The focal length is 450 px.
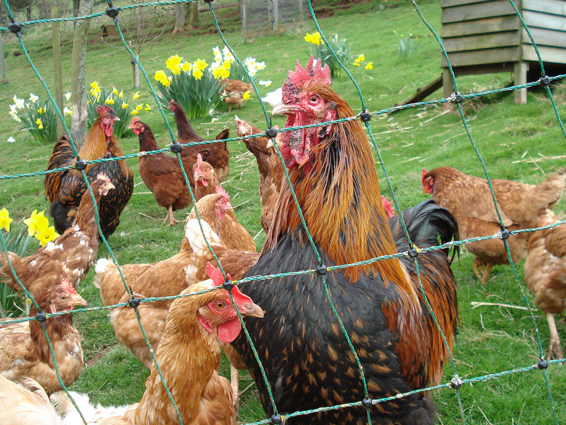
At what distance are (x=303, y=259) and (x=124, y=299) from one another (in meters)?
1.77

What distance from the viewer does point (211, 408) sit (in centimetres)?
241

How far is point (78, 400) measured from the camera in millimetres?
2639

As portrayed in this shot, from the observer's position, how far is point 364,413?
2.15m

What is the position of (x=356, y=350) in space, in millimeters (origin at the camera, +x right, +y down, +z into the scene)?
(340, 638, 2076)

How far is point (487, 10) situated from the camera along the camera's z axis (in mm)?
8273

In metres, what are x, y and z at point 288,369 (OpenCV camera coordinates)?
(0.03, 0.75, 2.15)

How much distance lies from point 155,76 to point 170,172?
337 centimetres

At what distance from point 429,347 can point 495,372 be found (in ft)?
4.14

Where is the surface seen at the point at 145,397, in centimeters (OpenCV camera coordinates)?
(-73, 98, 238)

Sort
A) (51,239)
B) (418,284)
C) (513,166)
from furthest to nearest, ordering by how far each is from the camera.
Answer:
(513,166), (51,239), (418,284)

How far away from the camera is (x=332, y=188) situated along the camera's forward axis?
226 centimetres

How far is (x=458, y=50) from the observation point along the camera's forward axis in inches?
340

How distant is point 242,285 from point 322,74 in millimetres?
1249

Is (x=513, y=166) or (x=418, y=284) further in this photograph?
(x=513, y=166)

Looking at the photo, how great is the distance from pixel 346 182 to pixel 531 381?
2253mm

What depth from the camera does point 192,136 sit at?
7.47m

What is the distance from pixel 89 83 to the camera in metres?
15.2

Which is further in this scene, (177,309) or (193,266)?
(193,266)

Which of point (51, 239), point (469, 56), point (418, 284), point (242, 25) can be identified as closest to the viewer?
point (418, 284)

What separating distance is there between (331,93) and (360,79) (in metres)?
10.8

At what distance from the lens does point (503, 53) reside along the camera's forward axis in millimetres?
8141
